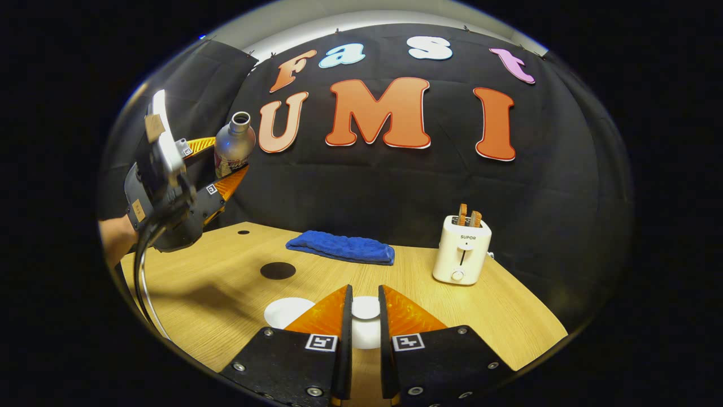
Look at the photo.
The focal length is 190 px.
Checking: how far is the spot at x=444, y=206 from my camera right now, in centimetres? Roughly 54.3 cm.
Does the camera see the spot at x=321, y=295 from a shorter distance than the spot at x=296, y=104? Yes.
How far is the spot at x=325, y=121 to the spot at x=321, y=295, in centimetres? Roughly 63.6 cm.
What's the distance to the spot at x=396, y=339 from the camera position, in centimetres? Roughly 6.6 cm.
